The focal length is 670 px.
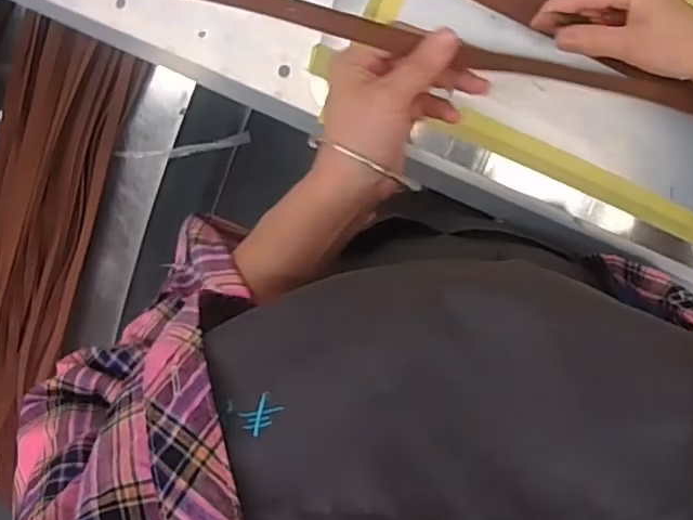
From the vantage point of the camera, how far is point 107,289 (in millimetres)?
865

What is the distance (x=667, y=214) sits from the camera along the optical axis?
1.623 feet

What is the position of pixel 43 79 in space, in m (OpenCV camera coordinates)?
(-0.386, -0.212, 0.748)

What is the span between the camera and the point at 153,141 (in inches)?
32.01

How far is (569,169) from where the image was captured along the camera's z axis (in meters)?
0.503

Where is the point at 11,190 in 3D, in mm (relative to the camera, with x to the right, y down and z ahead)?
(-445, -80, 792)

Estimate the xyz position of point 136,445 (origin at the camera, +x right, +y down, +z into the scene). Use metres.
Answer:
(-0.082, 0.071, 0.240)

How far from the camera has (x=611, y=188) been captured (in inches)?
19.58

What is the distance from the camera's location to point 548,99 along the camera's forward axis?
489mm

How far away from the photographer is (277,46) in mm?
507

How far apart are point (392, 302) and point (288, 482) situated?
0.313ft

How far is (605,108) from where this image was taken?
19.12 inches

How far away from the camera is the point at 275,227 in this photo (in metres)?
0.386
